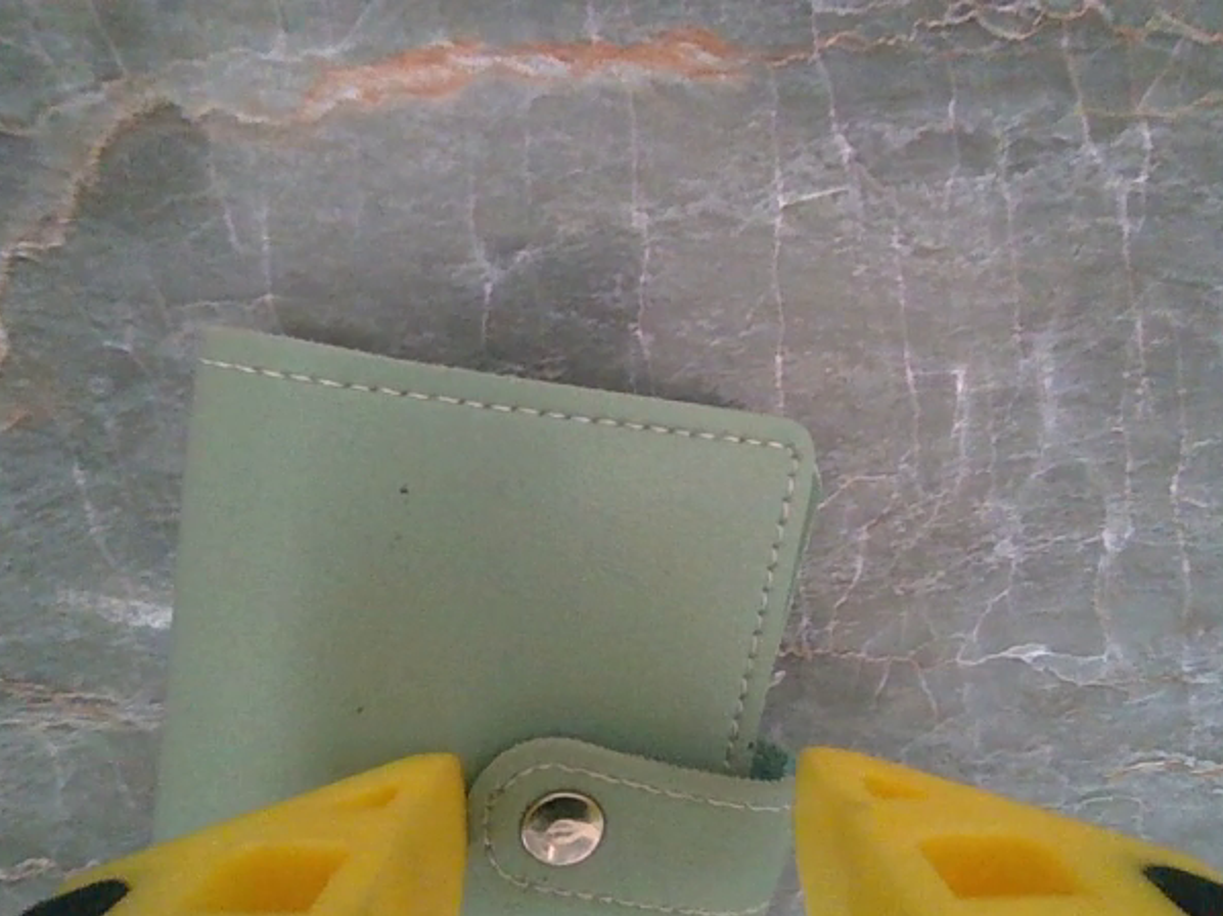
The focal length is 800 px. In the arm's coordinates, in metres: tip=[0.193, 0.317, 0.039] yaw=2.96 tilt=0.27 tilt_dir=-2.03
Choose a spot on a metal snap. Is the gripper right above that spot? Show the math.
Metal snap: at (561, 827)
Where the gripper would land: (627, 784)
Offset right in the picture ≈ -0.008 m
Offset up in the picture ≈ -0.002 m
Picture right, in the arm's axes = (cos(yaw), sin(yaw)) = (cos(2.96), sin(2.96)) = (-0.984, 0.181)
Picture up, in the arm's axes = (-sin(yaw), cos(yaw)) = (-0.181, -0.984)
Move = offset right · picture right + offset up · picture up = -0.008 · (-0.984, 0.181) + (-0.002) · (-0.181, -0.984) = (0.008, 0.001) m
New position = tip + move = (0.193, 0.317) + (0.008, 0.001) = (0.201, 0.318) m
Distance to move = √(0.008² + 0.001²) = 0.008 m
Lined up (within 0.02 m)? 0.008 < 0.02, so yes
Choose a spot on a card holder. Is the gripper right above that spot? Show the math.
Card holder: at (473, 553)
Where the gripper would land: (627, 784)
Offset right in the picture ≈ -0.016 m
Offset up in the picture ≈ 0.029 m
Picture right, in the arm's axes = (cos(yaw), sin(yaw)) = (cos(2.96), sin(2.96)) = (-0.984, 0.181)
Picture up, in the arm's axes = (-sin(yaw), cos(yaw)) = (-0.181, -0.984)
Move = offset right · picture right + offset up · picture up = -0.016 · (-0.984, 0.181) + 0.029 · (-0.181, -0.984) = (0.010, -0.031) m
New position = tip + move = (0.193, 0.317) + (0.010, -0.031) = (0.203, 0.286) m
Distance to move = √(0.010² + (-0.031)²) = 0.033 m
Lined up (within 0.02 m)? 0.033 ≥ 0.02, so no
